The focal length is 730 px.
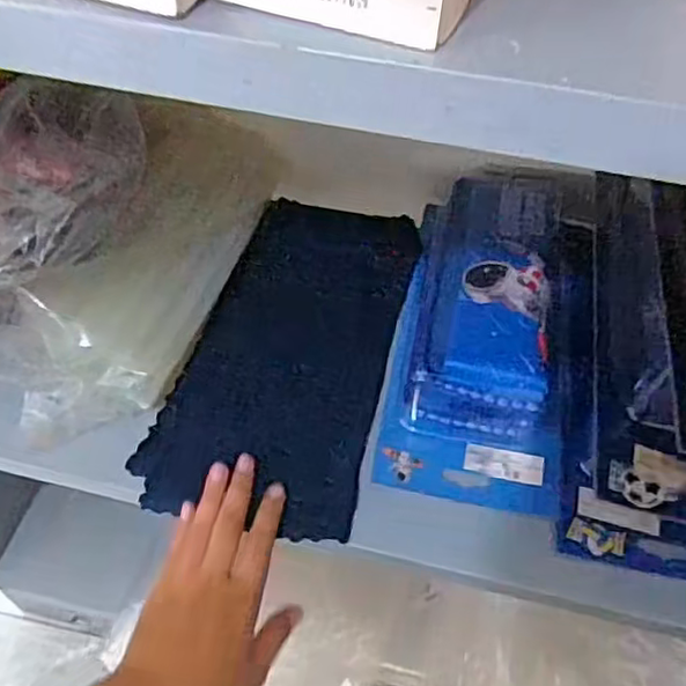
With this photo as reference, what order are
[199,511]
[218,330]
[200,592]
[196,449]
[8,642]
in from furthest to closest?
1. [8,642]
2. [218,330]
3. [196,449]
4. [199,511]
5. [200,592]

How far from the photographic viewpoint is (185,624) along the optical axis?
385 millimetres

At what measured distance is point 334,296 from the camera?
572 millimetres

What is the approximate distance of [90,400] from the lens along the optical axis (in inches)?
19.13

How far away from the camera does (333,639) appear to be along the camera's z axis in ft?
2.333

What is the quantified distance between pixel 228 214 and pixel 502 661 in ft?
1.412

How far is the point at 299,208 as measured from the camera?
1.994 ft

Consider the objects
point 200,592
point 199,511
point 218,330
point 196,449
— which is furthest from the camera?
point 218,330

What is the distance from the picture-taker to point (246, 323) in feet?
1.815

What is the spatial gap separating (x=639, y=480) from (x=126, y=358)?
0.319 metres

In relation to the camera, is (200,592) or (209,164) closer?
(200,592)

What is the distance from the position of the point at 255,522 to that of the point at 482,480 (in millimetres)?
150

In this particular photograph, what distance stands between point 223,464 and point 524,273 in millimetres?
241

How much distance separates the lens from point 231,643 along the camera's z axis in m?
0.385

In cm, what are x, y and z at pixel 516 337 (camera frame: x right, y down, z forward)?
(11.1, -0.4, 46.9)

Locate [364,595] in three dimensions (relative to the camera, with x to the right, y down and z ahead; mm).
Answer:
(22, 253, 733)

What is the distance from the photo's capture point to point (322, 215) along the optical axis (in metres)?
0.609

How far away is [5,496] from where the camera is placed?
782 mm

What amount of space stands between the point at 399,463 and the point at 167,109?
31.0cm

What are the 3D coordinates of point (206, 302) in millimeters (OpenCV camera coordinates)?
(-102, -30, 539)

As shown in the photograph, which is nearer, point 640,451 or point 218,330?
point 640,451

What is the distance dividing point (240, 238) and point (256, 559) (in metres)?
0.257
